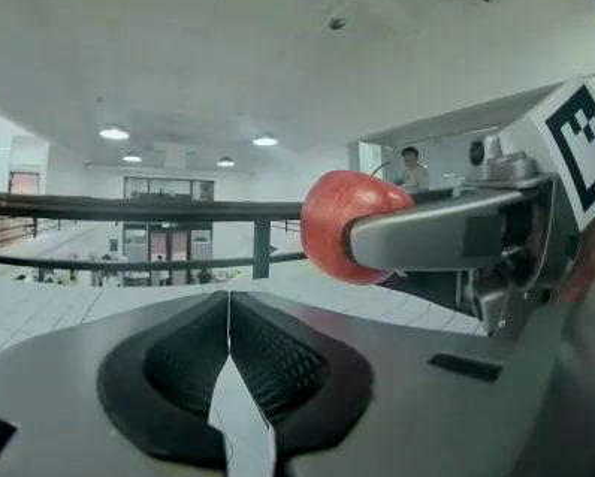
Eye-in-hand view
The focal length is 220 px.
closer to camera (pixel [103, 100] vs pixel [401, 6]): Pixel [401, 6]
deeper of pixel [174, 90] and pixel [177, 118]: Pixel [177, 118]
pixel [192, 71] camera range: 2.82 metres
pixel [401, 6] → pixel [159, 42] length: 3.46 metres
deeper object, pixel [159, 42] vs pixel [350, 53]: Pixel [350, 53]
